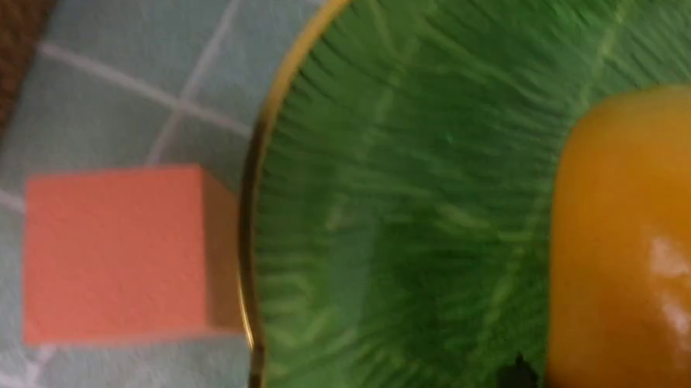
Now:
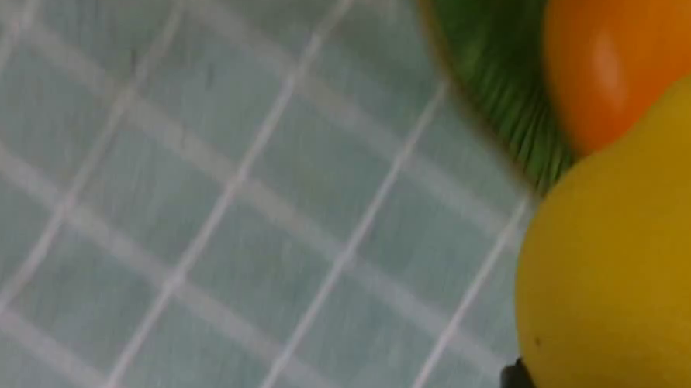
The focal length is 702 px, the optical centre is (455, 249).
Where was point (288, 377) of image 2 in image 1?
out of view
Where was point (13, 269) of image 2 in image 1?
out of view
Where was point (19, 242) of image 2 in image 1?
out of view
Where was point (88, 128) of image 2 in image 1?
out of view
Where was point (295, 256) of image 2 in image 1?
out of view
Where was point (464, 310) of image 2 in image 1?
out of view
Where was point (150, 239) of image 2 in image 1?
out of view
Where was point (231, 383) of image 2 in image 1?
out of view
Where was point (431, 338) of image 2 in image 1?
out of view
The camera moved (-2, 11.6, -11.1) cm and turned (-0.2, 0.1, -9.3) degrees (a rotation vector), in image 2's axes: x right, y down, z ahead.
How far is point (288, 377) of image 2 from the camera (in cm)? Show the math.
Match in image 1: out of view, so can't triangulate
Depth ≈ 27.2 cm
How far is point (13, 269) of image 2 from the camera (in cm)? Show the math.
Match in image 1: out of view, so can't triangulate
Depth ≈ 26.7 cm
